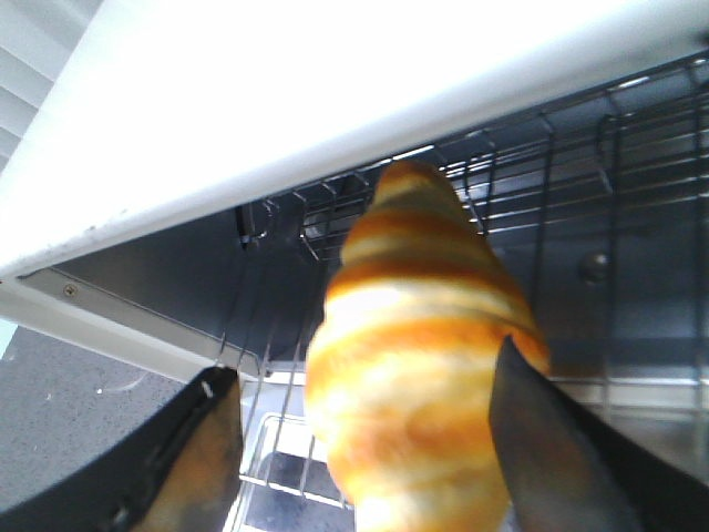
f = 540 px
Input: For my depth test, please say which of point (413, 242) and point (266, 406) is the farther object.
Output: point (266, 406)
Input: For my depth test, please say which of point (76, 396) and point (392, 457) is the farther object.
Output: point (76, 396)
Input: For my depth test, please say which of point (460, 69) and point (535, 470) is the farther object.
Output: point (535, 470)
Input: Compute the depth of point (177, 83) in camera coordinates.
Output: 124 millimetres
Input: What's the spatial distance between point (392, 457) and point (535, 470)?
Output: 62 millimetres
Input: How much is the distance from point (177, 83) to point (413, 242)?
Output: 85 millimetres
